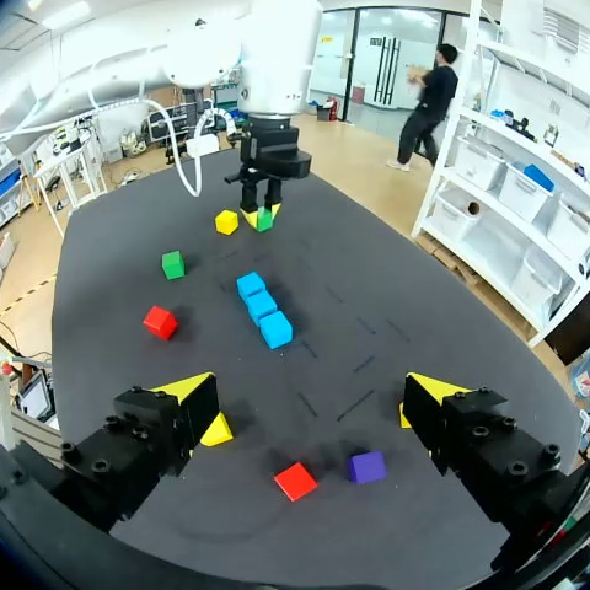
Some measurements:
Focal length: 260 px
| the blue cube at <275, 326> grasp width | 1.4 inches |
